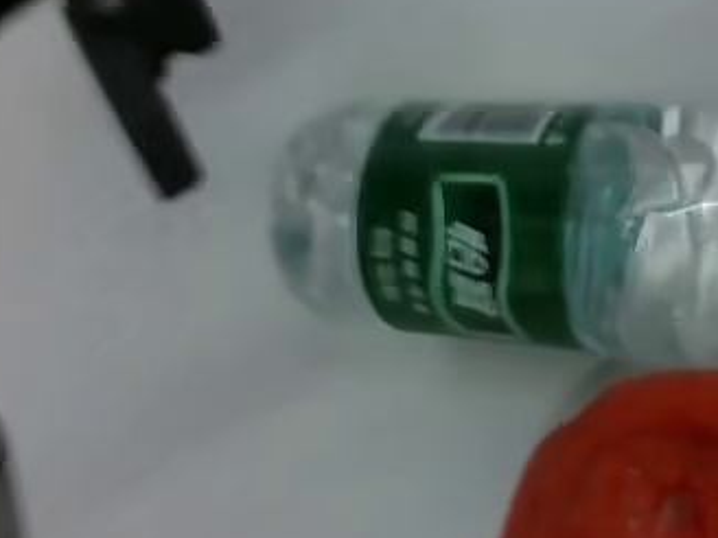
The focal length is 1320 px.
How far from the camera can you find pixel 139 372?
1.267 feet

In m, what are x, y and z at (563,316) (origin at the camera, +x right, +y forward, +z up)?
(0.045, 0.289, -0.010)

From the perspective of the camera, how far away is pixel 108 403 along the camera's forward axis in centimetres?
38.6

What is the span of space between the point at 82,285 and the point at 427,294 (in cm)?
14.6

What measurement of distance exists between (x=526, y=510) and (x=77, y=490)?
0.440ft

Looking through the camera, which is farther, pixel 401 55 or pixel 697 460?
pixel 401 55

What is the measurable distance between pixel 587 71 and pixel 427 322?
3.85 inches

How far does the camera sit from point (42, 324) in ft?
1.35

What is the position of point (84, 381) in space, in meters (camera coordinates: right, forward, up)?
(-0.078, 0.393, -0.033)

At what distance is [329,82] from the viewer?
408 mm

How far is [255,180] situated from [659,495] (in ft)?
0.55

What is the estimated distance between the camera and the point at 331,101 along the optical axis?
0.40 m

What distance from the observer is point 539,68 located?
374 millimetres

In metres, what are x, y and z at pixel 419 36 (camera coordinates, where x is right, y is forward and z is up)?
(0.018, 0.401, 0.070)

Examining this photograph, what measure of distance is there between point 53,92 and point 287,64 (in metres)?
0.09

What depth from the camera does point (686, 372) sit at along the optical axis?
297 millimetres

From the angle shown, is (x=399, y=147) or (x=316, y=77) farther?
(x=316, y=77)

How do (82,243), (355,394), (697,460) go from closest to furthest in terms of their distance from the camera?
1. (697,460)
2. (355,394)
3. (82,243)

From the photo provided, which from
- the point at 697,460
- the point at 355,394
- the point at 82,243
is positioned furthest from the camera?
the point at 82,243

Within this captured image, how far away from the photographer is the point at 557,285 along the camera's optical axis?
285mm

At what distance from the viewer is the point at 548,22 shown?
381 mm

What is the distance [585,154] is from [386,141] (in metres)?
0.05

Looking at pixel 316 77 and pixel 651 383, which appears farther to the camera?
pixel 316 77
